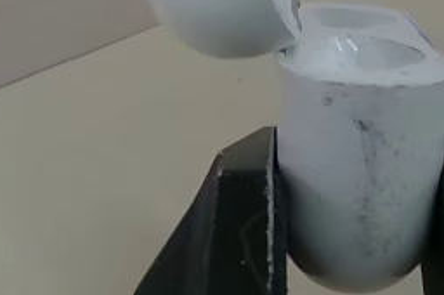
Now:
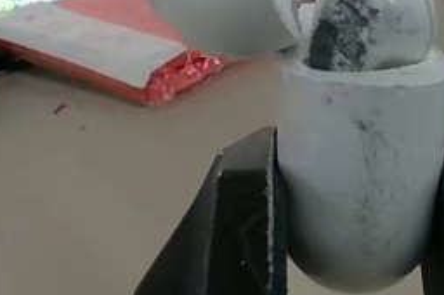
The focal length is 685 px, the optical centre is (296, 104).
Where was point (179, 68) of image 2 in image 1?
out of view
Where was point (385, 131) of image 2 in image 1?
moved
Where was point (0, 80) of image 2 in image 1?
out of view
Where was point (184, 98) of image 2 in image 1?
out of view
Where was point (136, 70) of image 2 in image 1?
out of view
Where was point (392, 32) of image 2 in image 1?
moved
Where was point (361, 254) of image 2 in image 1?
on the gripper
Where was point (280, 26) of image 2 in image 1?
moved
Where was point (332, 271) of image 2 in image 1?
on the gripper
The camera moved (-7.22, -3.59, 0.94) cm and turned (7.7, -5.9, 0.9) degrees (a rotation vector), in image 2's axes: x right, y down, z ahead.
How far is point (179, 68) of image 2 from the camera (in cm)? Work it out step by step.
In image 1: out of view, so can't triangulate
Depth ≈ 44.1 cm
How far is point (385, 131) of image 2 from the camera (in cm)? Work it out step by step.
In image 1: it moved, so can't triangulate
Depth ≈ 7.3 cm
